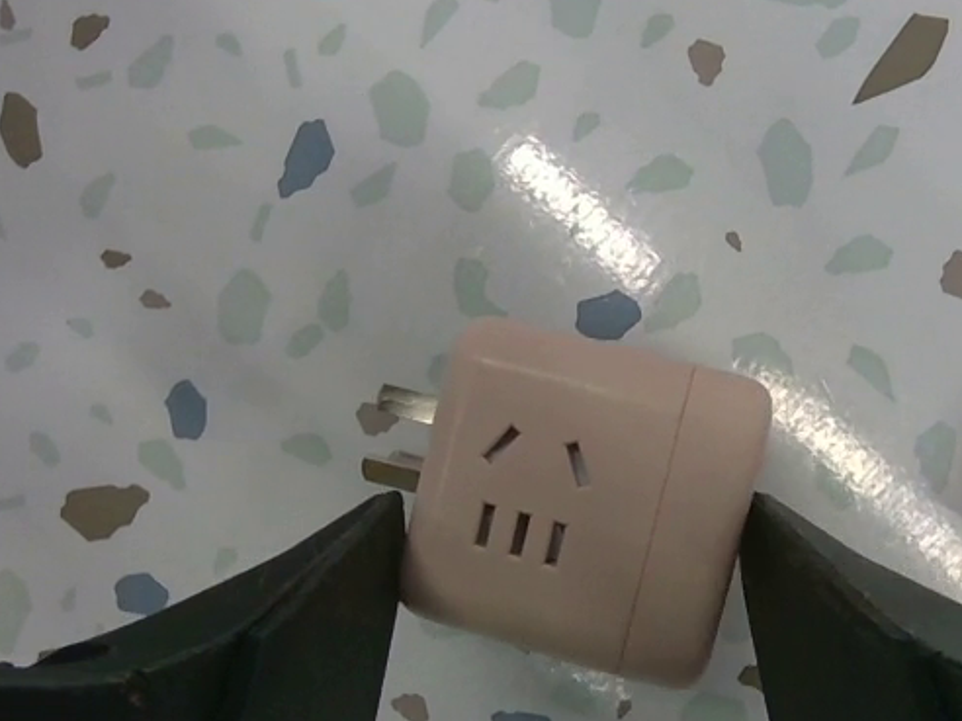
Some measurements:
### How wide should I open the fingers to get around the plug at pixel (585, 477)?
5.5 cm

### Give me the range from the camera to the plug at pixel (585, 477).
13.1 cm

